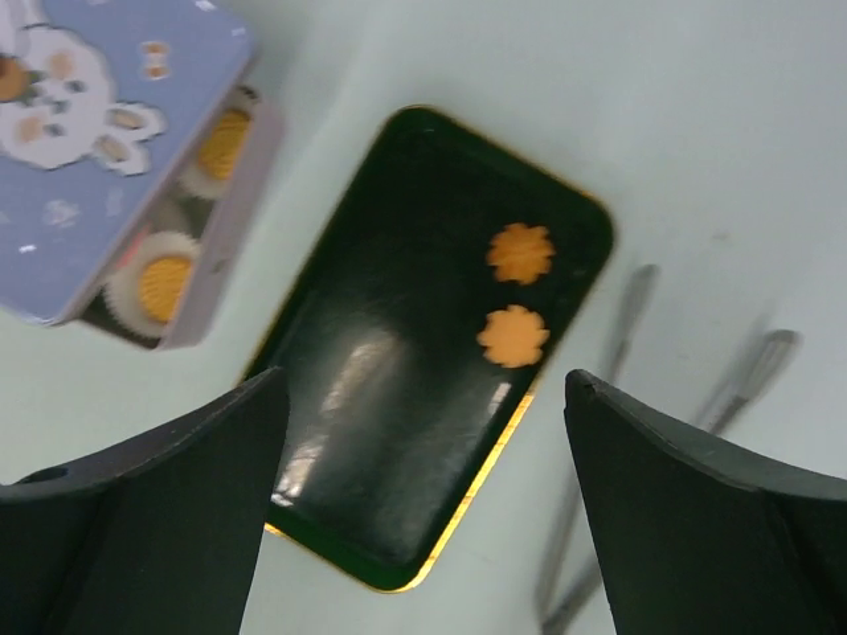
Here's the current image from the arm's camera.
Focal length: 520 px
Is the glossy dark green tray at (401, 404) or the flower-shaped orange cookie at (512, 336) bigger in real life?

glossy dark green tray

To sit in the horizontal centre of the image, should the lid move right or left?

right

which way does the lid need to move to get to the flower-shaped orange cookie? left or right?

right

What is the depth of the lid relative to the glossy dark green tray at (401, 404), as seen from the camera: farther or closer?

closer

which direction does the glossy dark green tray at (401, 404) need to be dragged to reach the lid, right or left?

left

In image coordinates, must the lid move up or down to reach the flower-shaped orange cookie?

down

